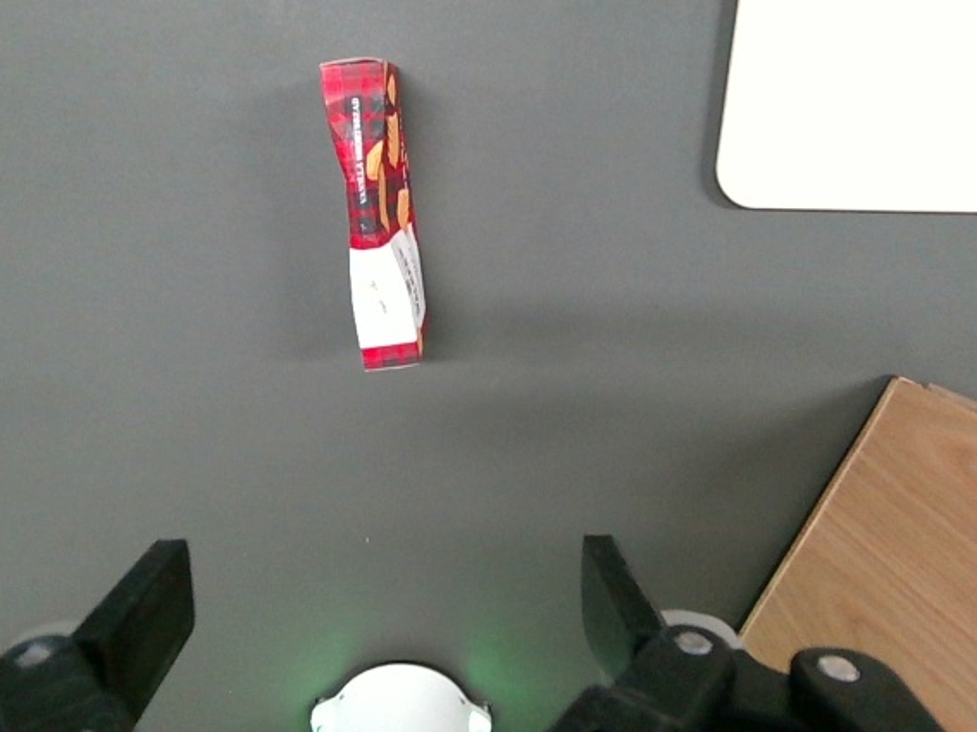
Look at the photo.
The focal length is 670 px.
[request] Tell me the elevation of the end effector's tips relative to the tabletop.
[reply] I'd estimate 41.5 centimeters.
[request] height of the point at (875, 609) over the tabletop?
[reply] It's 12.1 centimeters up.
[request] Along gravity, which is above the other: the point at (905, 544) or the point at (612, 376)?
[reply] The point at (905, 544) is higher.
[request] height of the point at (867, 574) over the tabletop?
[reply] Its height is 9.8 centimeters.
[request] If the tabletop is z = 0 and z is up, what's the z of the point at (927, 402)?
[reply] It's 4.6 centimeters up.
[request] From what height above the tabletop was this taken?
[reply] The camera is at 55.5 centimeters.
